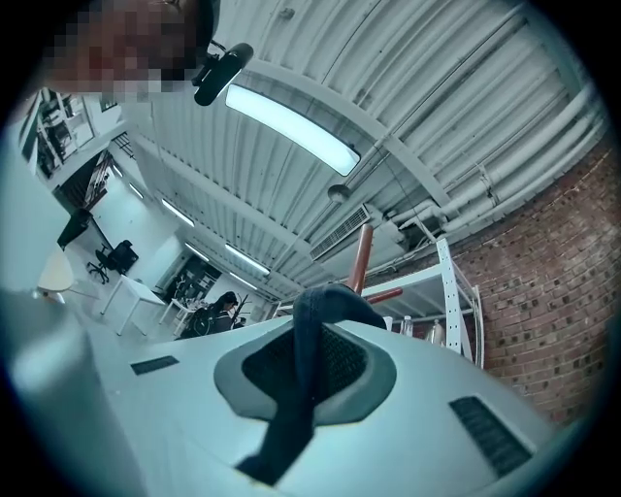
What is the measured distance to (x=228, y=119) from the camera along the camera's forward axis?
1256mm

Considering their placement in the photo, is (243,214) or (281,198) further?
(243,214)

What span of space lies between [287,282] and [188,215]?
361.2 cm

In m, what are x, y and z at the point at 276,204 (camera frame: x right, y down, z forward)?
(-0.517, -0.613, 2.087)

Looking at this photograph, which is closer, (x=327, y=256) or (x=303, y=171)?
(x=303, y=171)

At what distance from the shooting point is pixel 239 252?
3.172m

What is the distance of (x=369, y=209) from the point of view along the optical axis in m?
1.381

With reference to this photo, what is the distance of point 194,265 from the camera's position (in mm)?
4734

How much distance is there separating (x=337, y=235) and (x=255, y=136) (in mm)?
1481

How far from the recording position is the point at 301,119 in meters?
0.813

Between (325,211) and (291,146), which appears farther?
(325,211)

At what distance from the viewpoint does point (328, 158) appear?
966mm

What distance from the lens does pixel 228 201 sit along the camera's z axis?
218.5cm

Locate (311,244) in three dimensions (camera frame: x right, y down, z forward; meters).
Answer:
(0.014, -0.030, 2.505)

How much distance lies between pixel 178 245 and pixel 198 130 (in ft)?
15.343

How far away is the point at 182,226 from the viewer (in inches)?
172.10

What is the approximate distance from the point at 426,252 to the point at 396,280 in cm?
86.0

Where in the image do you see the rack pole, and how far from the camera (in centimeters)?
(359,254), 31.8 centimeters

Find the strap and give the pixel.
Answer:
(306, 361)
